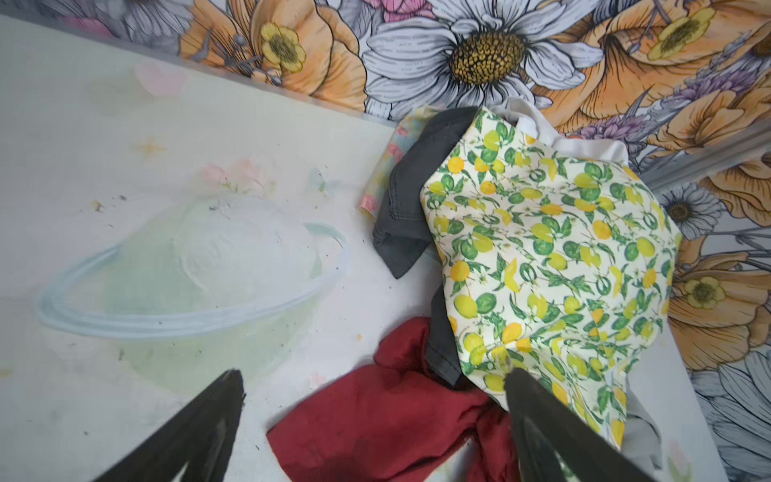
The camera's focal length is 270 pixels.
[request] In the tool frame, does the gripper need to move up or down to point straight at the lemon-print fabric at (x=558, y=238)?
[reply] down
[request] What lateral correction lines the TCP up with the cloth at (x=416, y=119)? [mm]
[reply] right: 76
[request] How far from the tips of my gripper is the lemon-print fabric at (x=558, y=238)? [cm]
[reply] 29
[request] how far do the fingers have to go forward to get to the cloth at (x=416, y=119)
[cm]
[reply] 43
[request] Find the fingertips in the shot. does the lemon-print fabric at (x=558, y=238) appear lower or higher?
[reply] higher
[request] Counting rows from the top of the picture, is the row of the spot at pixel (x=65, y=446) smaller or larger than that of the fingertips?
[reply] larger
